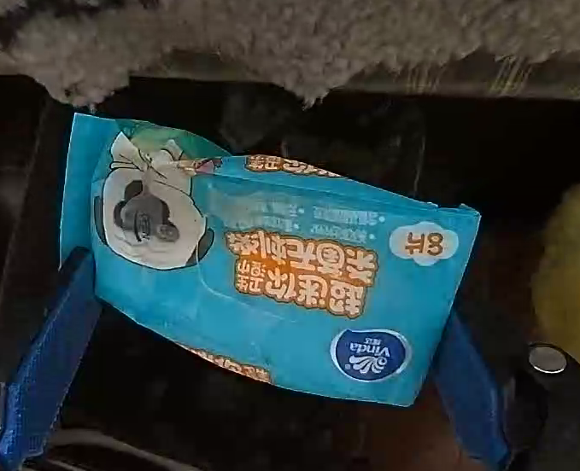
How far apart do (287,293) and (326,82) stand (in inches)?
2.90

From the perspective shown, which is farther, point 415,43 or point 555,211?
point 555,211

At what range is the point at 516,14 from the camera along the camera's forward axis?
0.402 ft

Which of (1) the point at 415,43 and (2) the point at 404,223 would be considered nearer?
(2) the point at 404,223

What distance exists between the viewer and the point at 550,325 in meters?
0.283

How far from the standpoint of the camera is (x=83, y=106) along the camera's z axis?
0.646ft

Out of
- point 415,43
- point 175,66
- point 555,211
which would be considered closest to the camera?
point 415,43

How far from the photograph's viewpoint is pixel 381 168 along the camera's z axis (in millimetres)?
233

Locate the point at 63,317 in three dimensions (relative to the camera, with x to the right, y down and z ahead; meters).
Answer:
(-0.043, 0.018, 0.096)

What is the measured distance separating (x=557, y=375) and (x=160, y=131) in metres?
0.092

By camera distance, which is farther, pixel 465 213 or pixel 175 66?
pixel 175 66

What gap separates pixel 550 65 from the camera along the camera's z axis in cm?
14.9

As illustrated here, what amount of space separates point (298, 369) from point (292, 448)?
0.156m

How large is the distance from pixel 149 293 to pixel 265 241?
3.0 cm

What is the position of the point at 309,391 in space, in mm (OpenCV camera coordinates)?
(4, 32, 104)

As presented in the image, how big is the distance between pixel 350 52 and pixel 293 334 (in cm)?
8.3

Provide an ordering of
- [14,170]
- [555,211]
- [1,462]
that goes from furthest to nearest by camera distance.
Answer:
1. [14,170]
2. [555,211]
3. [1,462]

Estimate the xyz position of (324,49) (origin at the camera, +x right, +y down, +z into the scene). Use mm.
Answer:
(10, -52, 142)

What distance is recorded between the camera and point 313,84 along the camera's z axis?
0.153 meters

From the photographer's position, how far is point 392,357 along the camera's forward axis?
10.0 centimetres

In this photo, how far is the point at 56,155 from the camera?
0.255 metres

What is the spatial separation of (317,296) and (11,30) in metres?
0.143

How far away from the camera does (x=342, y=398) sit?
104 mm
